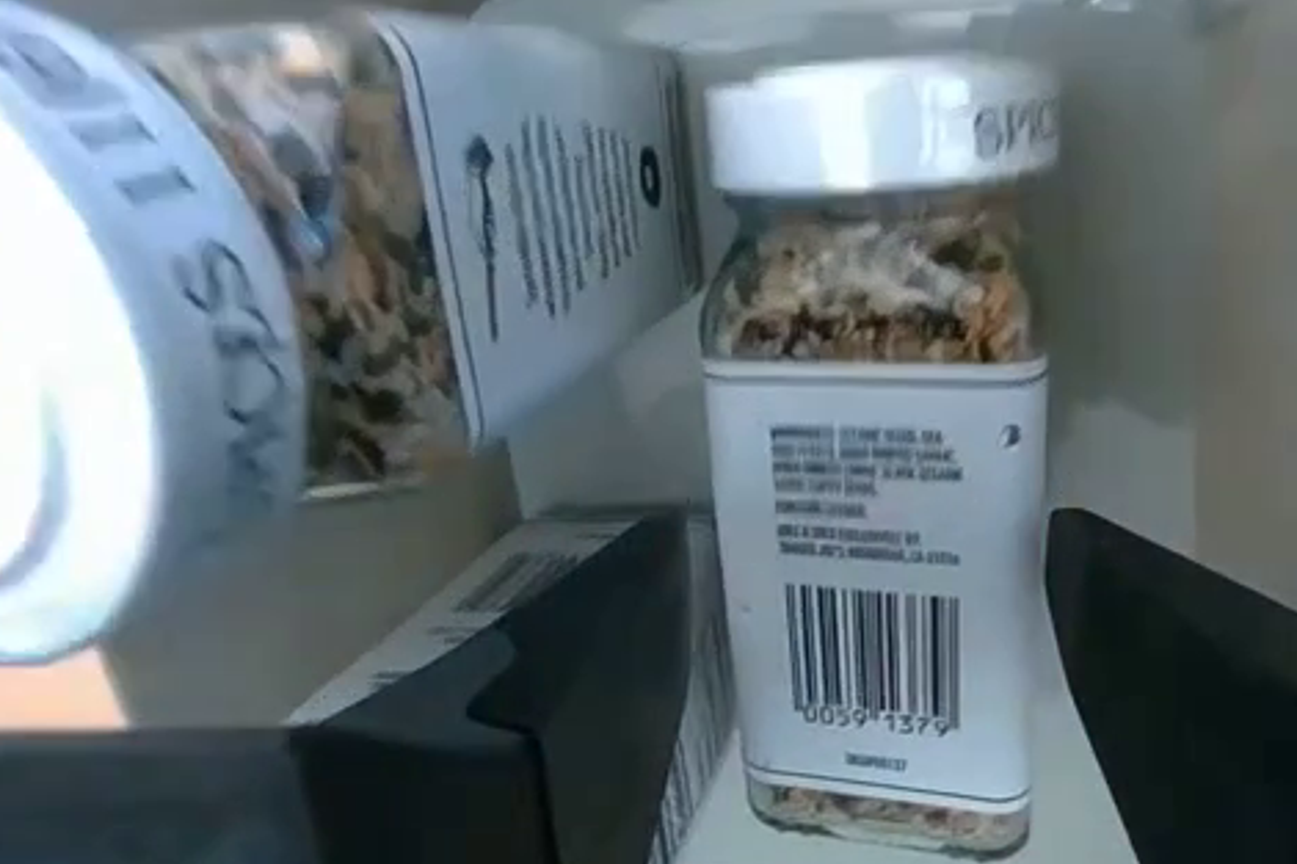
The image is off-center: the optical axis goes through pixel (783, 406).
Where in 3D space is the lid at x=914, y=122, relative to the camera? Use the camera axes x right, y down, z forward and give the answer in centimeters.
1.4, -3.0, 9.4

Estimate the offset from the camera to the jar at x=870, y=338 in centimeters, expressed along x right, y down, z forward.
1.0, -0.8, 9.9

